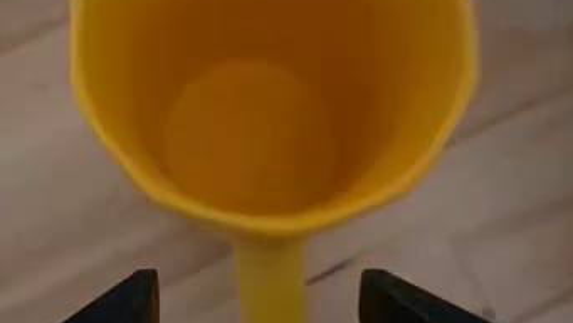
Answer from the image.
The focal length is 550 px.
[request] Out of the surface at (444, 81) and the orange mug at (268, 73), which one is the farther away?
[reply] the orange mug at (268, 73)
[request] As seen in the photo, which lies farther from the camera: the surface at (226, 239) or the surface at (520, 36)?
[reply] the surface at (520, 36)
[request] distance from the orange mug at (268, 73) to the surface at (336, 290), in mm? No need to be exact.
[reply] 86mm
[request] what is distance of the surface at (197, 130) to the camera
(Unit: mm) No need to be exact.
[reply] 204mm
